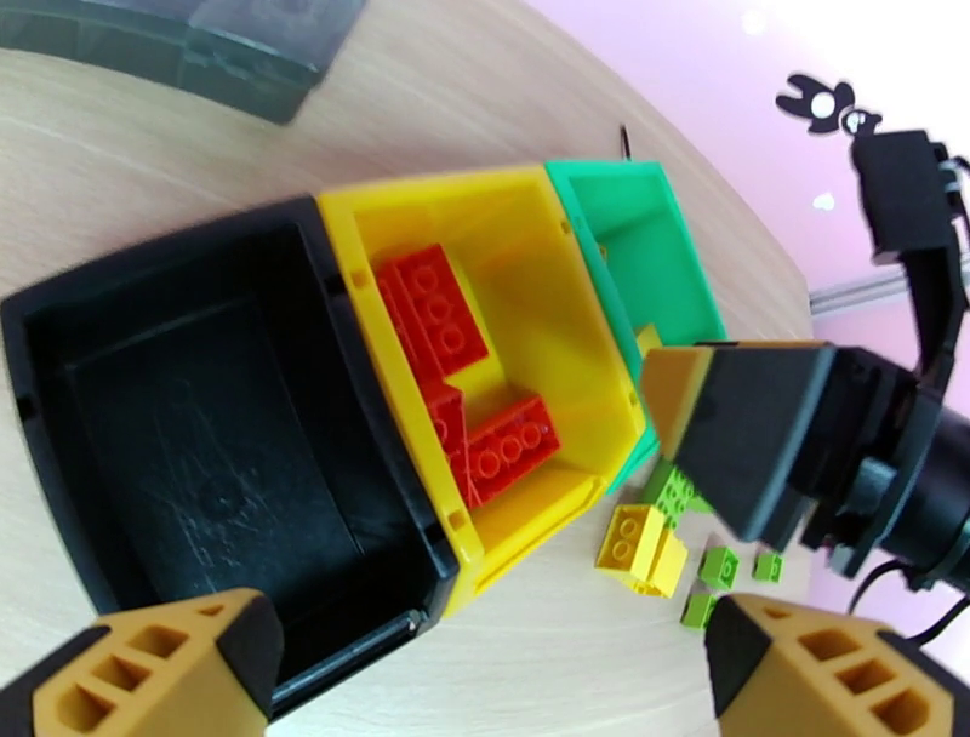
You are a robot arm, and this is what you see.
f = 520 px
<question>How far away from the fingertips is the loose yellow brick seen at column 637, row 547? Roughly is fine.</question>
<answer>I'd put it at 0.24 metres.</answer>
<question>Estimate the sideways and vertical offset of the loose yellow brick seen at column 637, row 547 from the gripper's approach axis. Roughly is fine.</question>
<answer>You'd move 0.09 metres right and 0.15 metres down.</answer>
